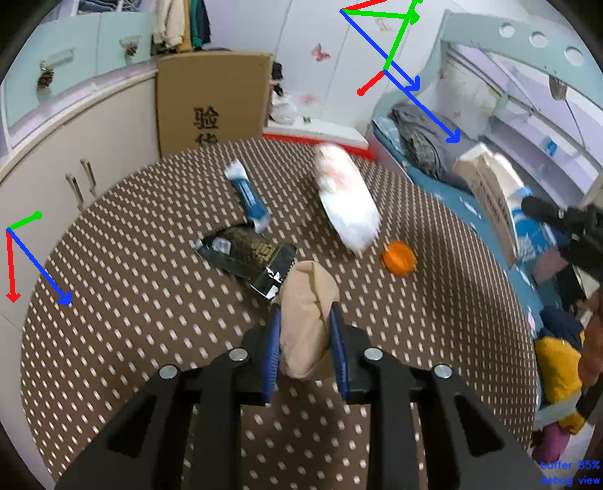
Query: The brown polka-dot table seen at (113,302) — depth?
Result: roughly 122mm
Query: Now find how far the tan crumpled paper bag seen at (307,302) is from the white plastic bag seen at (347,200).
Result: roughly 102mm
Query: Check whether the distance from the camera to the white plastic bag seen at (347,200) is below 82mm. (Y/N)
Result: N
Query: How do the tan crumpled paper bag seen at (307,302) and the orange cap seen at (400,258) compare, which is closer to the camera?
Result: the tan crumpled paper bag
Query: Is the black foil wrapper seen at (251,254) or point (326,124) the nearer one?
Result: the black foil wrapper seen at (251,254)
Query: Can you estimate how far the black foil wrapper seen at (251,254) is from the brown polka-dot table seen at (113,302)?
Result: roughly 111mm
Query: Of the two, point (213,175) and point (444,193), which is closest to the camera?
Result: point (213,175)
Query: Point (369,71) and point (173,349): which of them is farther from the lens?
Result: point (369,71)
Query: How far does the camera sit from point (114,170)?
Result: roughly 511mm
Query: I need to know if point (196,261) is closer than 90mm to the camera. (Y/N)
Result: N
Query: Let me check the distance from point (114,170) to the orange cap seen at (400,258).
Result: roughly 791mm
